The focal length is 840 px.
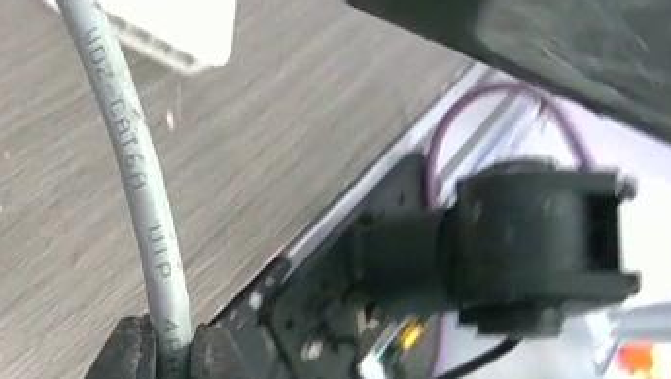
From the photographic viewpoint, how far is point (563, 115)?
0.759 meters

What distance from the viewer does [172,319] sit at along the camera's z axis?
126 millimetres

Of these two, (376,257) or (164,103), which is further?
(376,257)

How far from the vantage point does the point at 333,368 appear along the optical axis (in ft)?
1.568

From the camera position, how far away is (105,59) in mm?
123

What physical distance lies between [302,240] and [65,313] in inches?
6.68

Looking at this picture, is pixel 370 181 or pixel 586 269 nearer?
pixel 586 269

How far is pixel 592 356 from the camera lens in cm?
78.0

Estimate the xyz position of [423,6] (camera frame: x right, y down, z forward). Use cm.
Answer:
(1.7, -3.8, 18.7)

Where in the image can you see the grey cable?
(107, 63)

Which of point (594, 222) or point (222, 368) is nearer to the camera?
point (222, 368)

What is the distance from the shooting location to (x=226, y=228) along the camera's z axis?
0.437 metres

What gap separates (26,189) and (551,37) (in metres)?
0.263

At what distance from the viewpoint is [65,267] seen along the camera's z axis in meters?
0.352

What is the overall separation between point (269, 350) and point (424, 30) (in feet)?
0.945

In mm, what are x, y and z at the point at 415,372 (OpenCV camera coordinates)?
(50, 119, 559)

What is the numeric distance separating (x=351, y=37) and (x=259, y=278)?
18.4 centimetres

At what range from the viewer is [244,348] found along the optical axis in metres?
0.431
